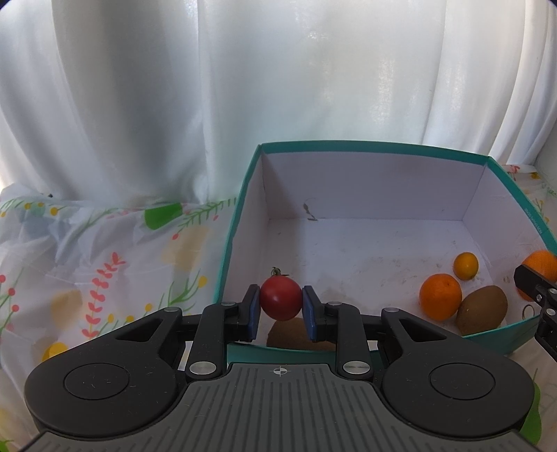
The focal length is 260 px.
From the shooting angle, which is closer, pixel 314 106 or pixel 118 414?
pixel 118 414

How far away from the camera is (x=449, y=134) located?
33.7cm

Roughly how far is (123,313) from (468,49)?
1.834 ft

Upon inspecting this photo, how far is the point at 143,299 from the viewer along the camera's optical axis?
0.255 meters

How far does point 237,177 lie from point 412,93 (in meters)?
0.267

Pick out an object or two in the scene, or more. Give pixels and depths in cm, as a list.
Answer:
- white cloth [104,250]: 29.6 cm
- orange [440,296]: 19.9 cm
- white curtain [174,104]: 25.6 cm
- red tomato [280,302]: 13.2 cm
- teal box [240,208]: 19.8 cm
- small yellow-orange fruit [466,265]: 23.0 cm

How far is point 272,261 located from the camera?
284mm

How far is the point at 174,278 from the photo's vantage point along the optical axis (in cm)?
27.2

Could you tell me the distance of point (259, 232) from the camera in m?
0.271

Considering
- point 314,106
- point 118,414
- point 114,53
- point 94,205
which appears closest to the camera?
point 118,414

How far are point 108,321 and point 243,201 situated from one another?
0.688ft

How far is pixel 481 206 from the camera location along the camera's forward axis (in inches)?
10.26

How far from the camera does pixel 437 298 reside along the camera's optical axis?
200 mm

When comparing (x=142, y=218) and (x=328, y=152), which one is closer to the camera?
(x=328, y=152)

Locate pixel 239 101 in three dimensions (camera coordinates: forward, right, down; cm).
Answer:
(26.0, -4.6, -14.1)

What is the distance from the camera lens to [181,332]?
0.285ft

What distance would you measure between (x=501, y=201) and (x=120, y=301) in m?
0.457

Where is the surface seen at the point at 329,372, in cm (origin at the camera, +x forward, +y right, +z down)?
(5.9, 1.2, 3.7)
